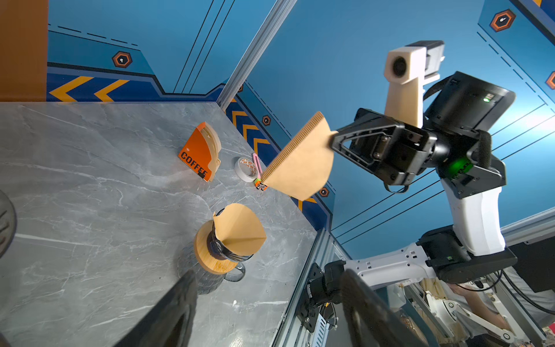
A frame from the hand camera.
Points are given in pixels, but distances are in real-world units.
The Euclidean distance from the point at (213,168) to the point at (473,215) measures fifty-seven centimetres.
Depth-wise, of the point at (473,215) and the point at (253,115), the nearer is the point at (473,215).
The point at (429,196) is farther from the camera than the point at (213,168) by eleven centimetres.
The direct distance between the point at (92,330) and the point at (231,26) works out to seventy-eight centimetres.
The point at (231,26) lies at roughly sixty-five centimetres from the camera.
